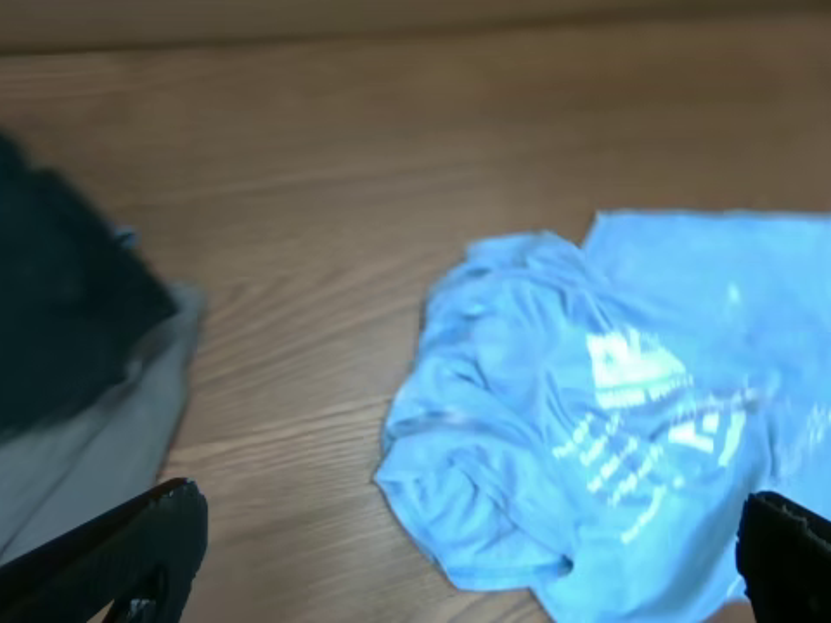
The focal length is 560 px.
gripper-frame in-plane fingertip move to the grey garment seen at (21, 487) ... left: 26.0 centimeters / down: 15.8 centimeters
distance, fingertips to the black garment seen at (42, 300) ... 32.2 centimeters
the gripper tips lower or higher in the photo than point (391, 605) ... higher
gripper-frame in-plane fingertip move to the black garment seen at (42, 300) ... left: 23.9 centimeters / down: 5.7 centimeters
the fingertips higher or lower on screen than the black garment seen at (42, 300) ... lower
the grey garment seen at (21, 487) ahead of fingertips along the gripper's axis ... 17.1 centimeters
